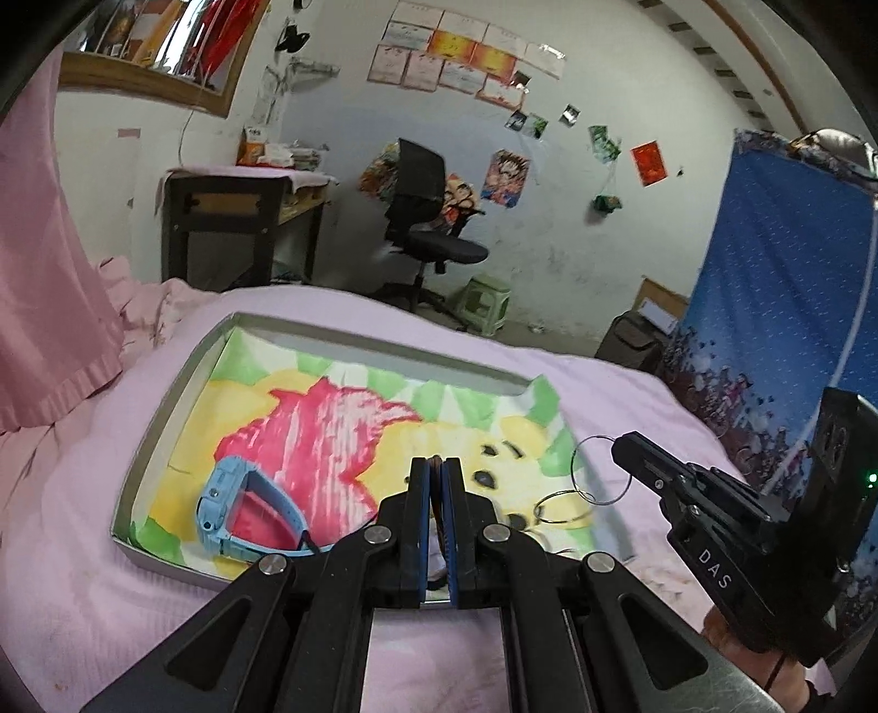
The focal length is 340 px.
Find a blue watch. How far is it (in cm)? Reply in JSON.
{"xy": [236, 476], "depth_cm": 15.2}
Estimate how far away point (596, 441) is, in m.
0.38
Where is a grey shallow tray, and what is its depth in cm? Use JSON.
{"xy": [418, 365], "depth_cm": 36.0}
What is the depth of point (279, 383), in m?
0.28
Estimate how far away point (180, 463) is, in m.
0.17
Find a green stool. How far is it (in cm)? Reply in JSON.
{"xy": [483, 303], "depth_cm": 200.5}
